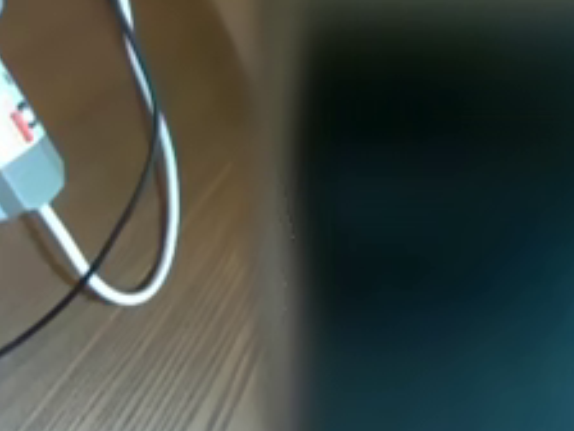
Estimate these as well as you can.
distance from camera to the spot at pixel x=201, y=44 - 83 cm
the spot at pixel x=65, y=34 z distance from camera - 65 cm
the spot at pixel x=80, y=391 depth - 54 cm
range the spot at pixel x=201, y=339 to the spot at pixel x=65, y=34 - 24 cm
